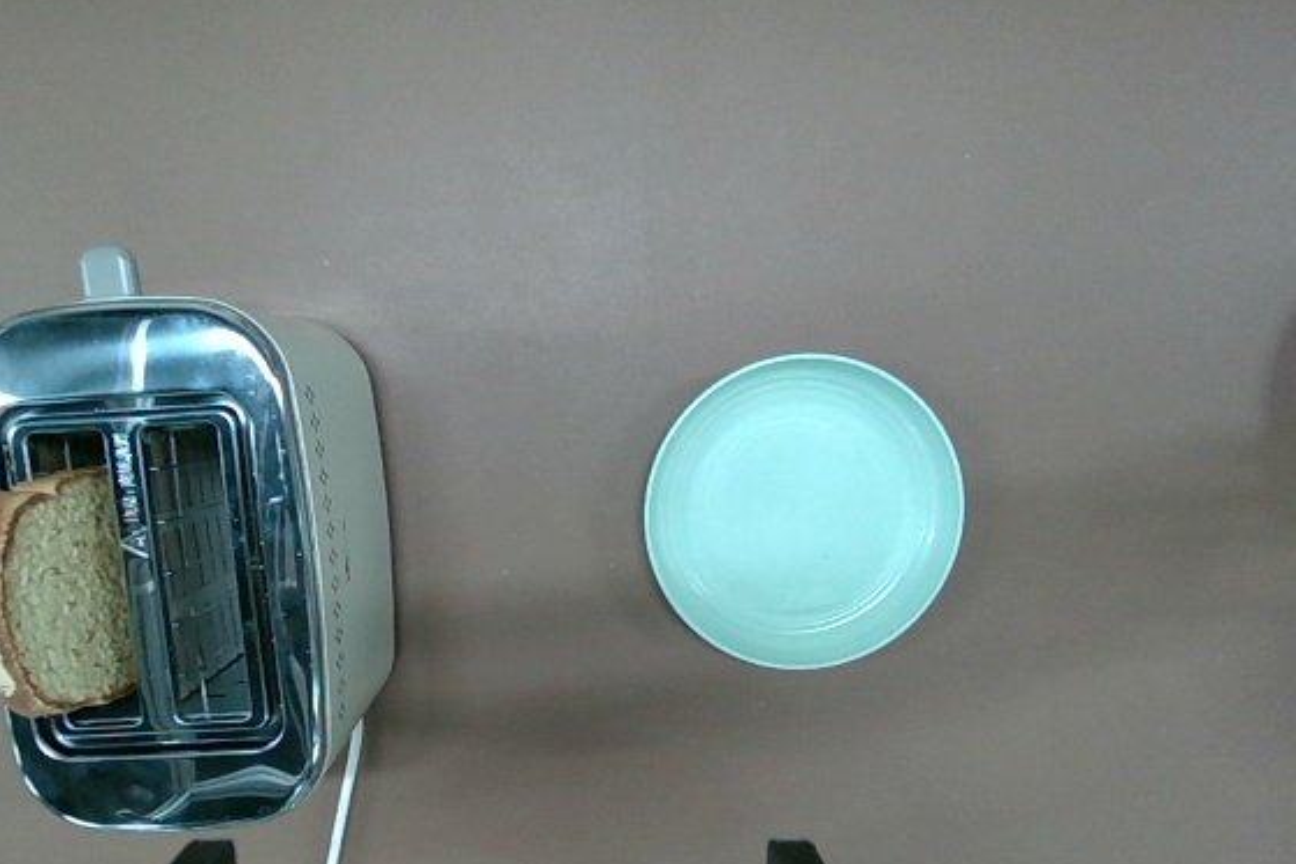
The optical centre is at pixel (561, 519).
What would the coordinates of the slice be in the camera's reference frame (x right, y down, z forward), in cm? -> (-22.2, 1.3, 38.1)
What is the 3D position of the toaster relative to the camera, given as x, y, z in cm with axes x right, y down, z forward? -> (-14.9, -4.5, 39.7)
